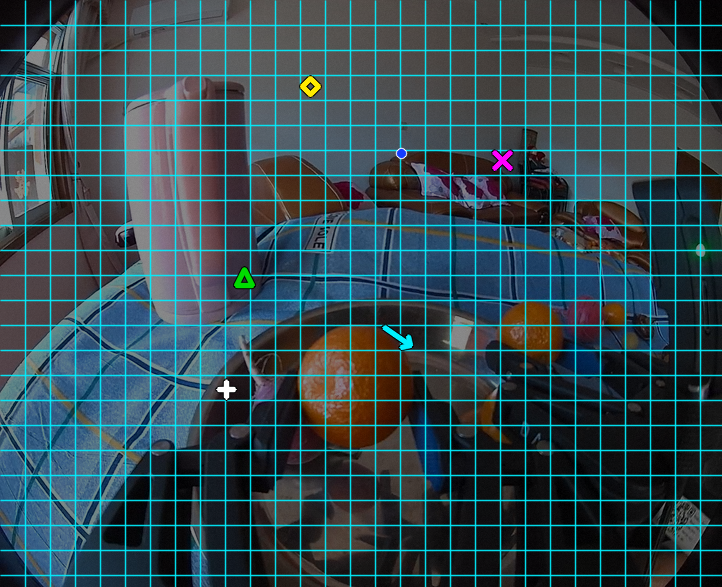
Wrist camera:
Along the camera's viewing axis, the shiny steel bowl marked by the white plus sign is 0.5 ft out.
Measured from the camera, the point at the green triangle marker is 0.9 ft away.
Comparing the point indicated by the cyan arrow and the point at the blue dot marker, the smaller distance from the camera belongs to the point indicated by the cyan arrow.
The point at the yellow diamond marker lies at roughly 5.7 ft from the camera.
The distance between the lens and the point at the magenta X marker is 10.1 ft.
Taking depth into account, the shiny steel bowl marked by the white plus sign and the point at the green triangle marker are 0.5 ft apart.
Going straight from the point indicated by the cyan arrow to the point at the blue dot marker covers 9.1 ft.
